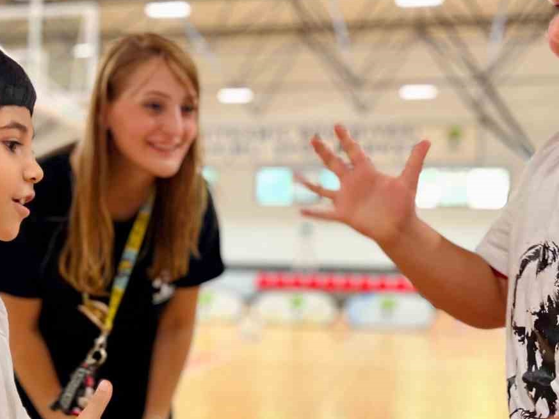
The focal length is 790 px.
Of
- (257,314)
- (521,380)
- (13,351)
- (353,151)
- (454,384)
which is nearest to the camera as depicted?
(521,380)

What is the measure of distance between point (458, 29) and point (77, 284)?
14128 millimetres

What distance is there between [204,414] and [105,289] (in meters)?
4.35

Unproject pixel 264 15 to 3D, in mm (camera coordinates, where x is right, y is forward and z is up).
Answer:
(-272, 14571, 3572)

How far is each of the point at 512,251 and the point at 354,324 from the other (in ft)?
42.2

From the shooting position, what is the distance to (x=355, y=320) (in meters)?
14.0

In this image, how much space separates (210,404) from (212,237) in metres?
4.62

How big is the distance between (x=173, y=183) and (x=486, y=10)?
13260 millimetres

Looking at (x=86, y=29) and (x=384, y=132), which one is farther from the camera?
(x=384, y=132)

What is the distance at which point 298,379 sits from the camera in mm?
7728

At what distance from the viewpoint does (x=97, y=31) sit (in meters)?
14.0

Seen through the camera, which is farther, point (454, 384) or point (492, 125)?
point (492, 125)

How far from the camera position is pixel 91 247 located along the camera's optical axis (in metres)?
1.71

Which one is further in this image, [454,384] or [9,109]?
[454,384]

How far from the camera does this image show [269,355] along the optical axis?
31.3 ft

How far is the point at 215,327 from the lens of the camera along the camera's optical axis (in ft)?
42.2

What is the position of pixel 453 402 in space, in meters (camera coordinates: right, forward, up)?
(1.42, 6.49, -1.58)

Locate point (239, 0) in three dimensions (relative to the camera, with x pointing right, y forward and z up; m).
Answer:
(-0.70, 13.76, 3.63)

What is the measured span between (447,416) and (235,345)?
4882mm

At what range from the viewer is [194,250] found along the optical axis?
1.88m

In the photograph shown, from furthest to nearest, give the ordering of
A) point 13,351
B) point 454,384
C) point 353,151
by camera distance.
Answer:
point 454,384 > point 13,351 > point 353,151

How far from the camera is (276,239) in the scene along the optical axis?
51.2ft

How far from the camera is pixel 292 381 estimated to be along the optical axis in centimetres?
756
